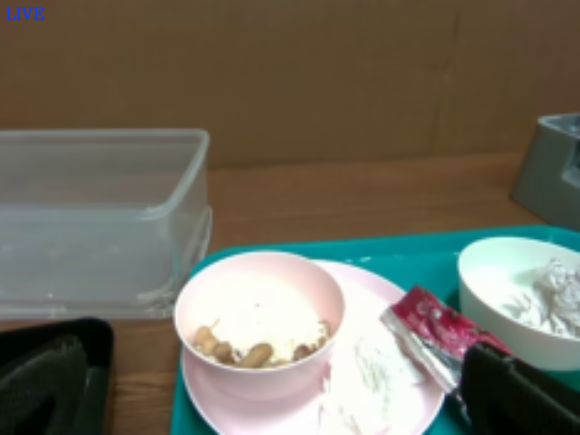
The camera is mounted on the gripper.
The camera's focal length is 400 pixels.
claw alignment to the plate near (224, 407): 0.032 meters left and 0.149 meters down
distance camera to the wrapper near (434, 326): 0.256 meters
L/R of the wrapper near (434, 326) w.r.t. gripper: Right
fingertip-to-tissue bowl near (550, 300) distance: 0.304 meters
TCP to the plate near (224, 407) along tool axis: 0.102 meters
